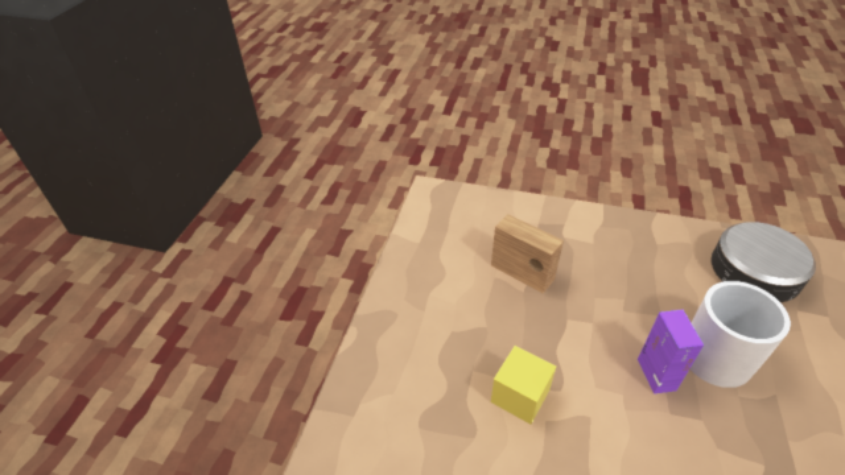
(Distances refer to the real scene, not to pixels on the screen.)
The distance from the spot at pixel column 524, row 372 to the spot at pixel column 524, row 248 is 13.0 cm.
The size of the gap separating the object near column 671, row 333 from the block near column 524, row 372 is 8.6 cm.
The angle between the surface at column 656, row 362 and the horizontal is 90 deg.
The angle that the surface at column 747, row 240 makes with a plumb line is 90 deg.
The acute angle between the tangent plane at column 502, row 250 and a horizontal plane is 90 deg.
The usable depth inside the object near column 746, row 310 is 6.5 cm.
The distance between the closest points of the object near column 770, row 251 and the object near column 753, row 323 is 5.2 cm.
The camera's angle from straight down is 46 deg.
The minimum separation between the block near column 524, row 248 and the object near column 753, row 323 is 12.7 cm.
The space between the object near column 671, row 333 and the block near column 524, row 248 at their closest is 10.5 cm.
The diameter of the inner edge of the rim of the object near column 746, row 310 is 5.5 cm.
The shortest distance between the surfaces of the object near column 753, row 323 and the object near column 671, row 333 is 1.9 cm.
